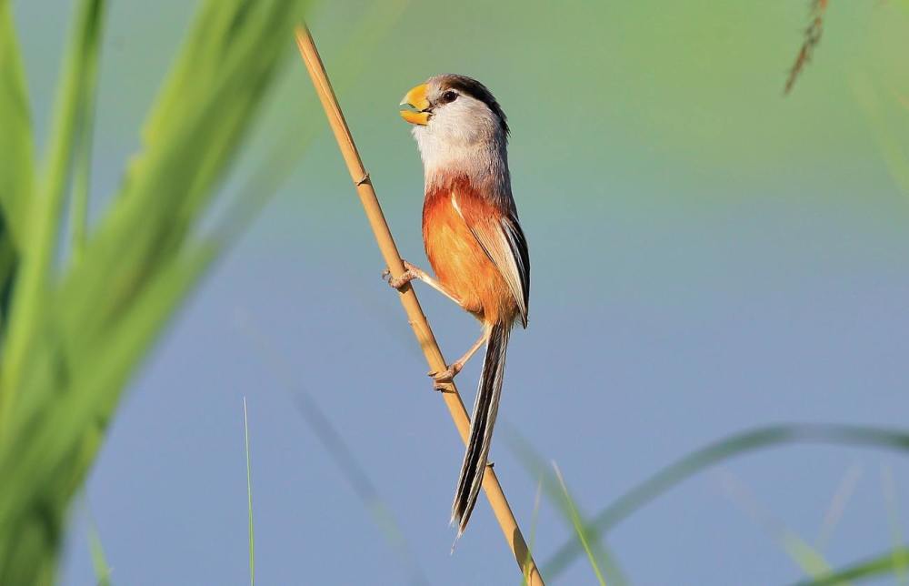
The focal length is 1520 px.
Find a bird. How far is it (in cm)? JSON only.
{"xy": [470, 245], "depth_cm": 59.1}
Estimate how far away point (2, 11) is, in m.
0.333
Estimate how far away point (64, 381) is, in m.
0.307
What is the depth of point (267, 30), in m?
0.313
